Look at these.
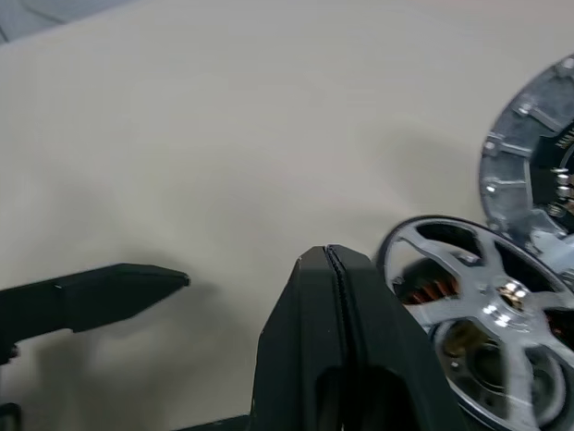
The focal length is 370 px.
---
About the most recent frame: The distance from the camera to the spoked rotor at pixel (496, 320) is 12.4 cm.
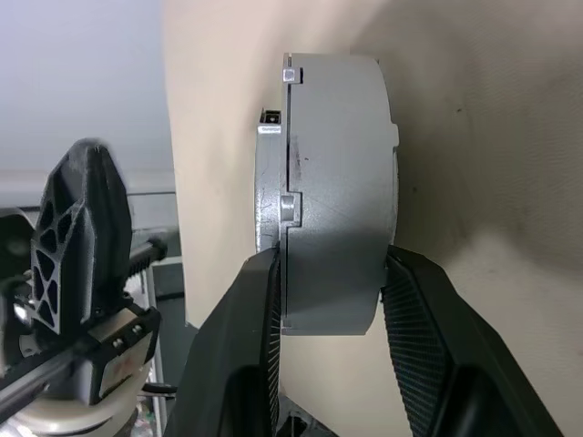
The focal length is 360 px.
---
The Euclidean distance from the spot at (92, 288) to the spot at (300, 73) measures 9.6 cm.
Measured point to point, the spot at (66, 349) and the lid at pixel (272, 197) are 9.6 cm apart.
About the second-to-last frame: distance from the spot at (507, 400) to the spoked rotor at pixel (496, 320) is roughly 2.5 cm
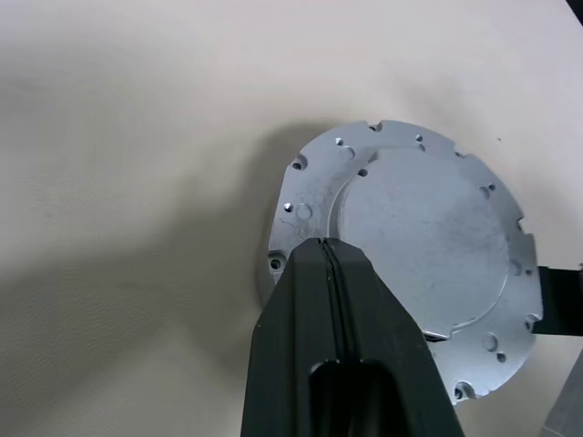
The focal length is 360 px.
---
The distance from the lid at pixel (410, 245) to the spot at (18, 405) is 11.2 cm.
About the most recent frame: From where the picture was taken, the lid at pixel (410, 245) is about 11.4 cm away.
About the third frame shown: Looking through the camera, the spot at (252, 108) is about 14.5 cm away.
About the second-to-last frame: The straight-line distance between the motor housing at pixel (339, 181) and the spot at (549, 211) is 5.3 cm.
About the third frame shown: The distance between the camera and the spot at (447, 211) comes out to 12.2 cm.
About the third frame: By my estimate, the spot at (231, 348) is 11.2 cm from the camera.
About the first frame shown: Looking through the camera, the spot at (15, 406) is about 14.6 cm away.
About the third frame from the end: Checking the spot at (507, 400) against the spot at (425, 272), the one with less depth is the spot at (507, 400).
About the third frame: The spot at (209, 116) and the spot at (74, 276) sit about 7.2 cm from each other.
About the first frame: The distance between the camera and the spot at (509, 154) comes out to 14.1 cm.
